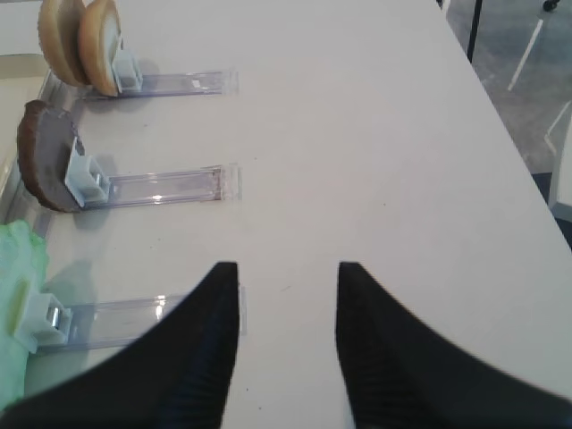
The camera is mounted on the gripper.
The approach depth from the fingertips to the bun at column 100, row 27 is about 34.0 cm.
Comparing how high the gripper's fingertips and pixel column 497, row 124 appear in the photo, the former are lower.
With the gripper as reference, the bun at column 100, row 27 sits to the left.
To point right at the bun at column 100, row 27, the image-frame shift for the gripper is up.
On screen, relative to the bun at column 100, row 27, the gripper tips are lower.
